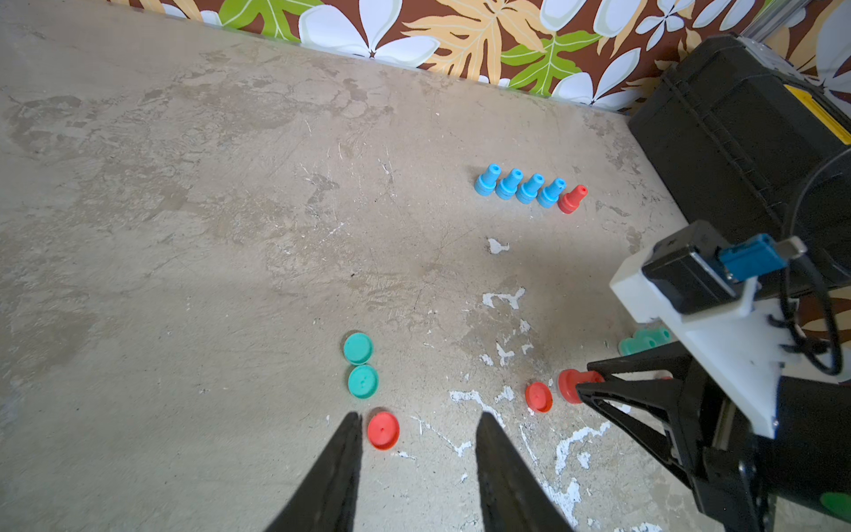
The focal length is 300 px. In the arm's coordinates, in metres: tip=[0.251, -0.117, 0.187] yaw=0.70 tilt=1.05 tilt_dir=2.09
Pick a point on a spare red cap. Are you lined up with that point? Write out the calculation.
Spare red cap: pixel (382, 429)
Spot straight below the gripper: (356, 446)
Offset right in the picture ≈ 0.019 m
Offset up in the picture ≈ 0.012 m
Picture right, in the arm's axes = (cos(yaw), sin(yaw)) = (cos(0.70), sin(0.70)) = (0.765, 0.644)
Picture up, in the arm's axes = (-sin(yaw), cos(yaw)) = (-0.644, 0.765)
Move = offset right · picture right + offset up · picture up = 0.019 · (0.765, 0.644) + 0.012 · (-0.644, 0.765) = (0.007, 0.021) m
Goal = tip + move = (0.251, -0.117) + (0.007, 0.021) = (0.258, -0.096) m
Distance to move = √(0.007² + 0.021²) = 0.022 m
Lined up (within 0.02 m)? 0.022 ≥ 0.02, so no
